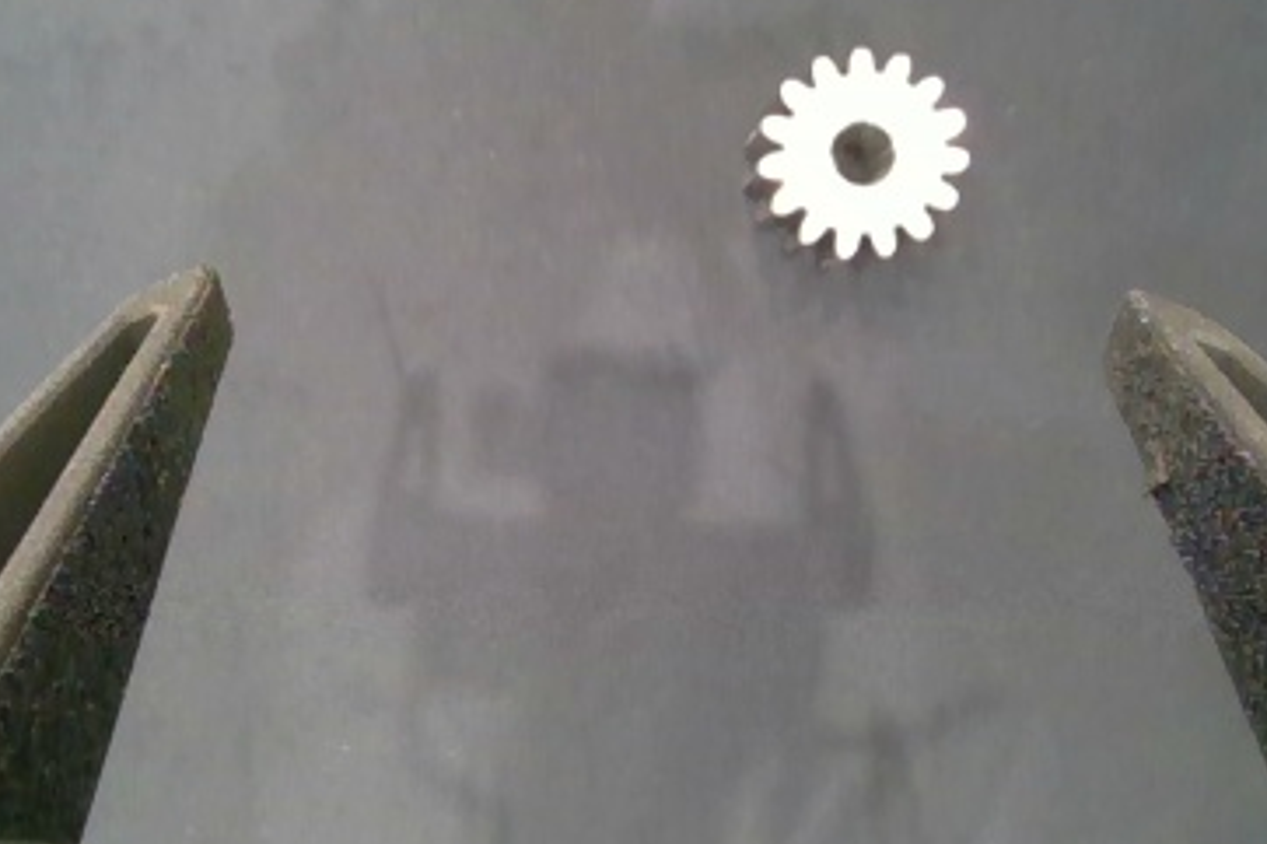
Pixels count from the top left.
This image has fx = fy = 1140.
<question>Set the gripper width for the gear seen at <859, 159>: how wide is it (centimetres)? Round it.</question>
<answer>about 5 centimetres</answer>
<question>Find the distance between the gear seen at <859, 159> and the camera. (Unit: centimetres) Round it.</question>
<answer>about 29 centimetres</answer>
